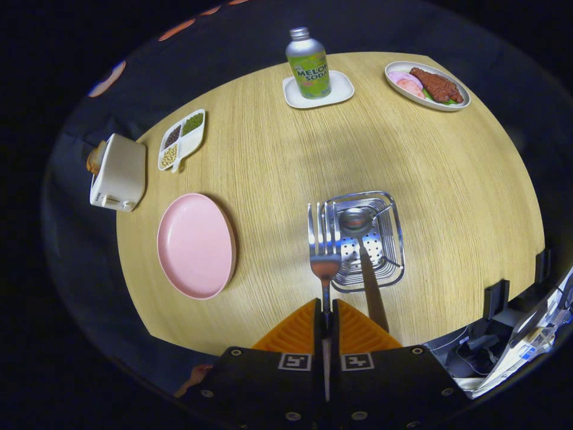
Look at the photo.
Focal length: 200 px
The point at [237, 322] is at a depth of 309mm.
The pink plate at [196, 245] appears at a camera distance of 341mm.
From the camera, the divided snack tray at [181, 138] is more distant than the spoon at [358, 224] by 151mm.
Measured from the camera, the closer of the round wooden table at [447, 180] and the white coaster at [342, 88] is the round wooden table.
